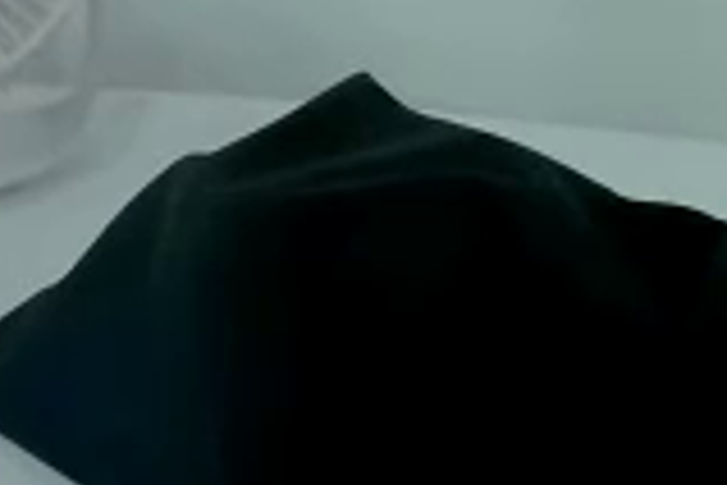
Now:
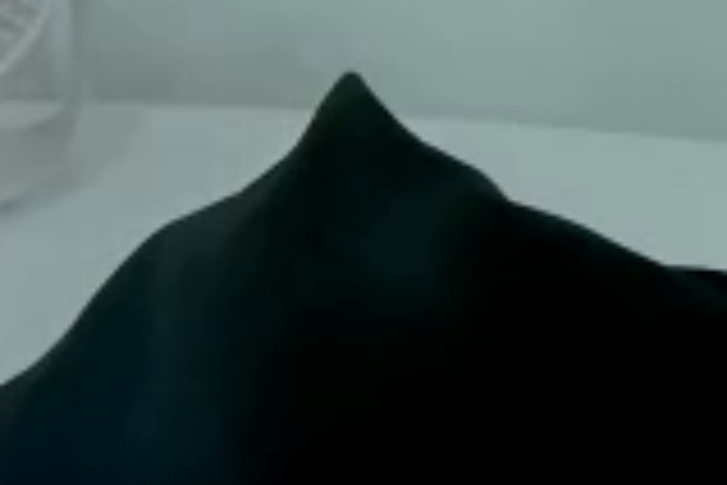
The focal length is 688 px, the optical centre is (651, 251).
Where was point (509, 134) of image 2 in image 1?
[520, 128]
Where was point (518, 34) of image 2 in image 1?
[519, 32]
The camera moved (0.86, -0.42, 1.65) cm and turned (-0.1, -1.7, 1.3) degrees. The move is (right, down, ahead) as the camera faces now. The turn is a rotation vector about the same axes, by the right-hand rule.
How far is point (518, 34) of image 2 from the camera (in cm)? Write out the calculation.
Same point in image 1: (519, 32)
Lens distortion: too large to triangulate
Estimated depth ~ 48.4 cm
